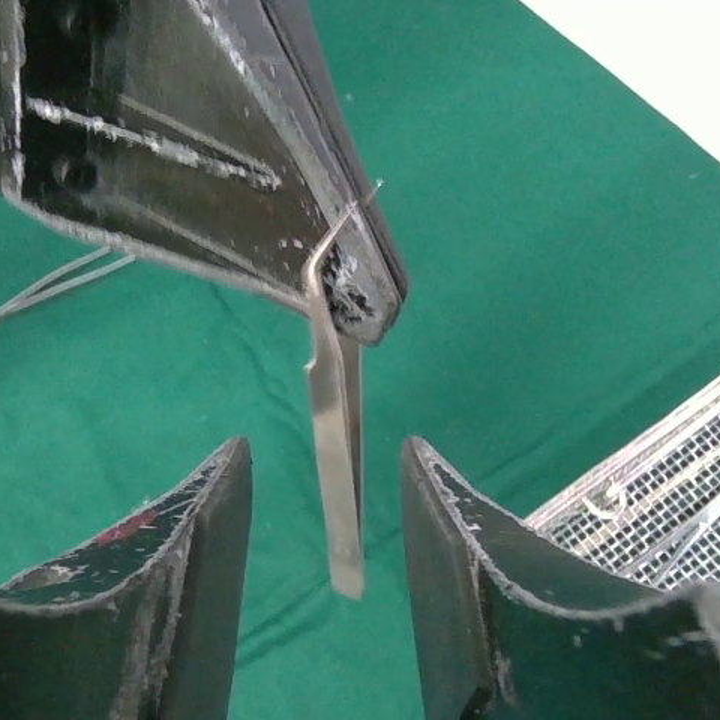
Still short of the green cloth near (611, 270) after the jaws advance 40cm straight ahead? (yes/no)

no

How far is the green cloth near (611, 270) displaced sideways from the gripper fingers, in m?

My estimate is 0.165m right.

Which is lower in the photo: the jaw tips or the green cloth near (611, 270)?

The jaw tips are lower in the photo.

